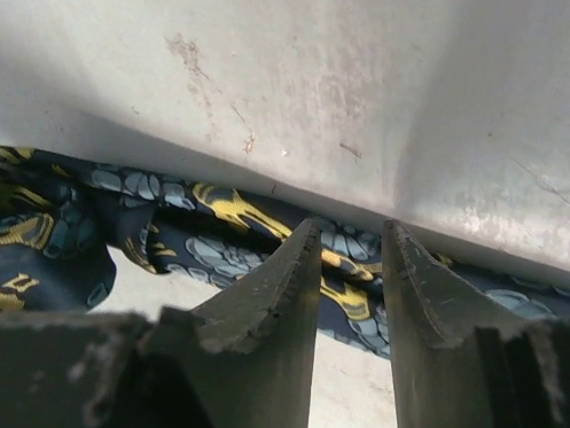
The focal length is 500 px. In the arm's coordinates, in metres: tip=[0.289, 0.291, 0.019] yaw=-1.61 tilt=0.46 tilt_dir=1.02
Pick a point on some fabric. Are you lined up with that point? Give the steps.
Fabric: pixel (17, 214)
Spot straight below the gripper: (363, 207)
Gap right in the picture ≈ -0.119 m
Gap up in the picture ≈ -0.013 m
Picture right, in the arm's axes = (cos(yaw), sin(yaw)) = (cos(-1.61), sin(-1.61)) = (-0.039, -0.999)
Picture up, in the arm's axes = (-sin(yaw), cos(yaw)) = (0.999, -0.039)
Move = gap right × picture right + gap up × picture up = -0.119 × (-0.039, -0.999) + (-0.013) × (0.999, -0.039) = (-0.008, 0.119) m
Goal = tip + move = (0.289, 0.291) + (-0.008, 0.119) = (0.281, 0.410) m
Length of the move = √((-0.008)² + 0.119²) = 0.119 m
Lined up (within 0.02 m)? 0.119 ≥ 0.02, so no
